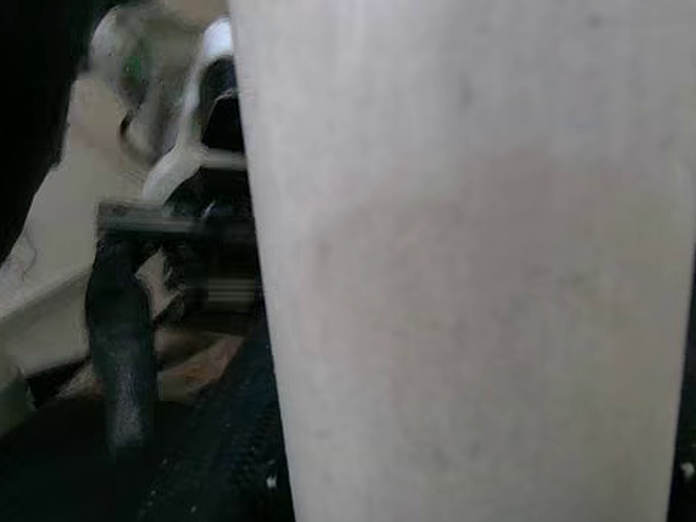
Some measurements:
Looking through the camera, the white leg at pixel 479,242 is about 4.9 cm away.
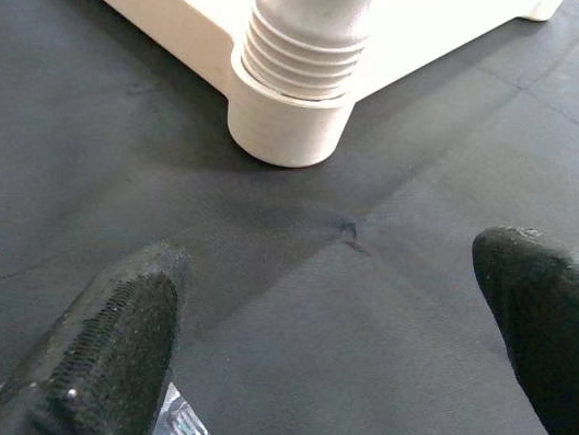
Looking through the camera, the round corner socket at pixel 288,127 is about 19.3 cm away.
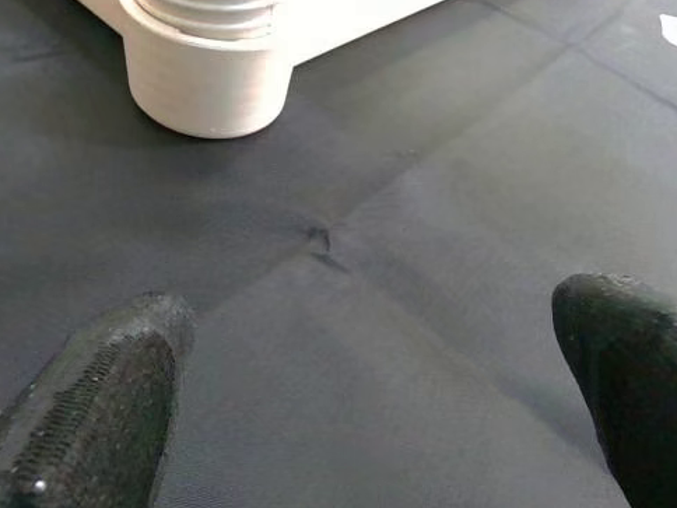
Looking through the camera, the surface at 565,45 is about 33.6 cm away.
